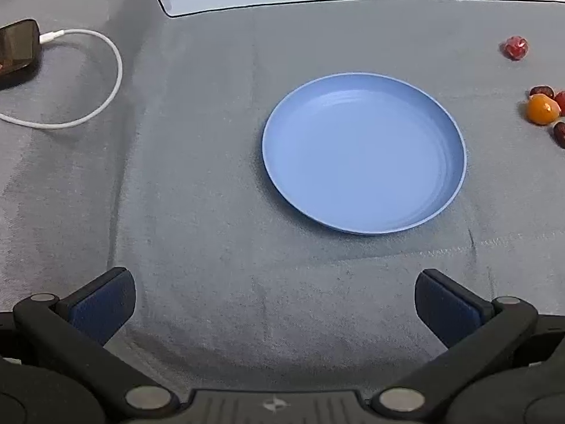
how wide would u say the blue plate near (x=363, y=153) is
Report lengths in centimeters.

around 20.0 centimetres

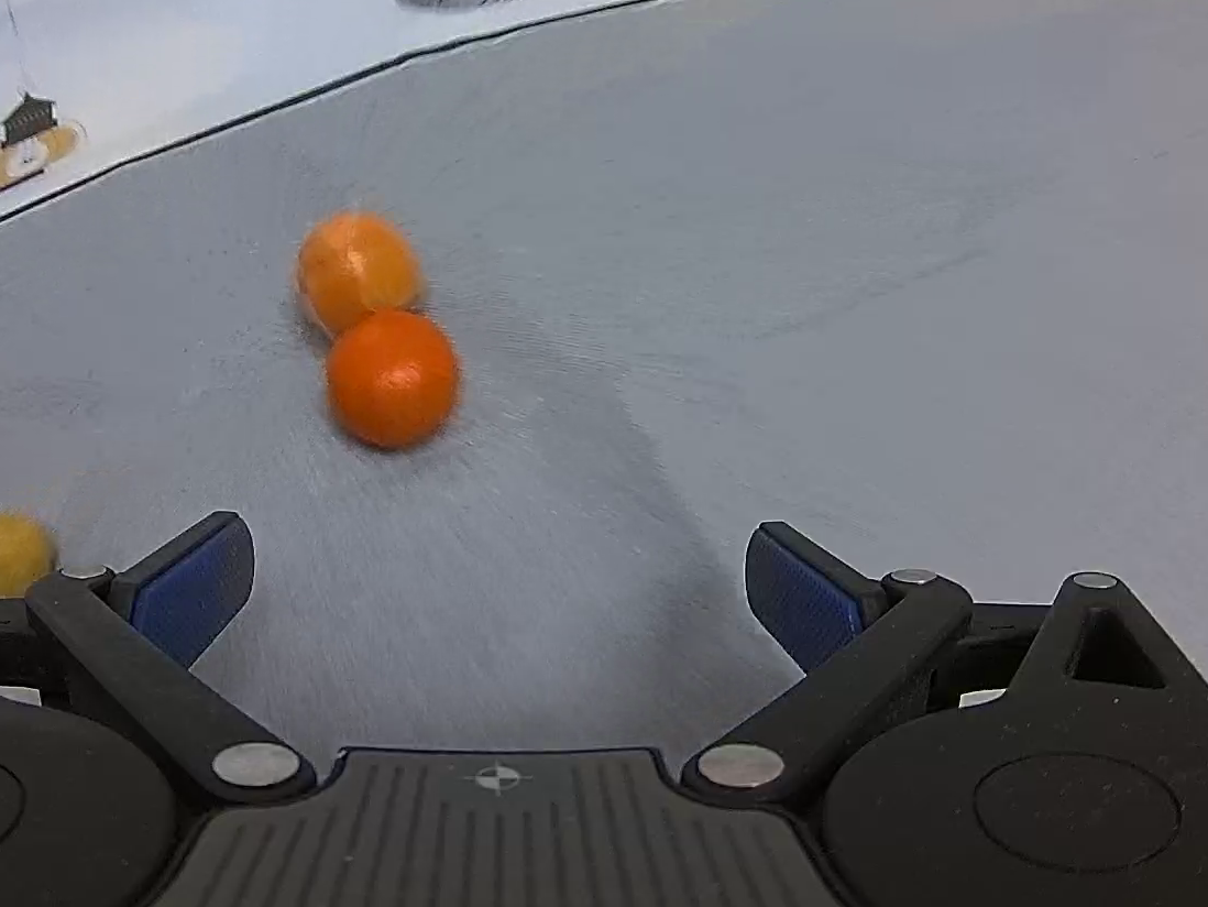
how wide would u say the deeper orange fruit near (x=388, y=367) is
Report lengths in centimeters.

around 3.6 centimetres

